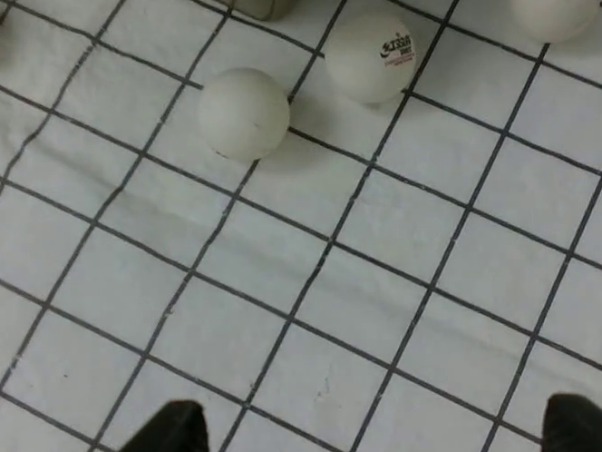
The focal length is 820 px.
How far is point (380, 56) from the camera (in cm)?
34.5
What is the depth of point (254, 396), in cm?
33.9
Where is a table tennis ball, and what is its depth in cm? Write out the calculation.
Location: (370, 50)
Opposite edges: (329, 72), (414, 44)
Size in pixels = √((414 - 329)² + (72 - 44)²) = 89 px
True size ≈ 3.8 cm
Distance from the camera = focal length × true size / size in pixels = 820 × 3.8 / 89 = 35.0 cm
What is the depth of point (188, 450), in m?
0.101
